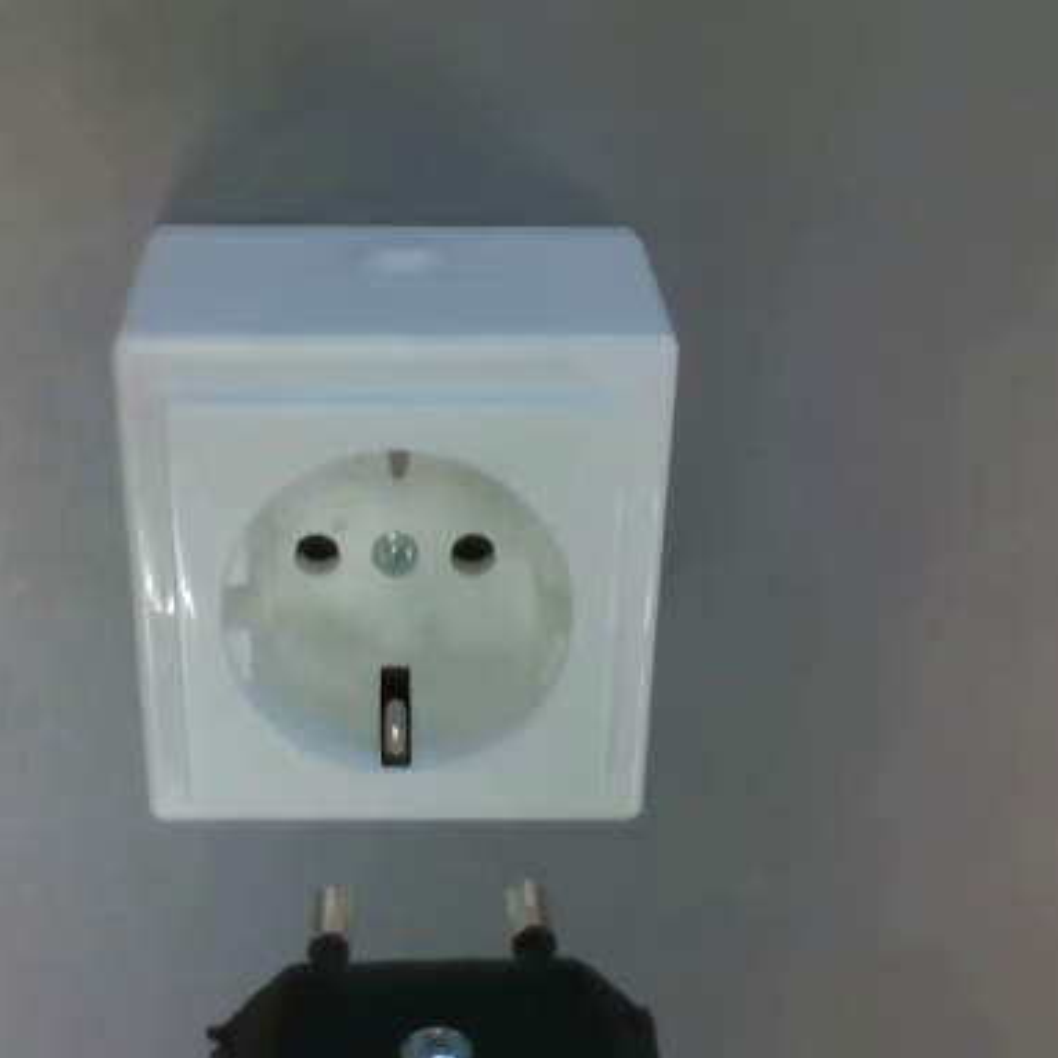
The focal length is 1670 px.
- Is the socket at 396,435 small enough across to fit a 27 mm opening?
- No.
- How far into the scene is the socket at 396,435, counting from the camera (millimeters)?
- 176 mm.
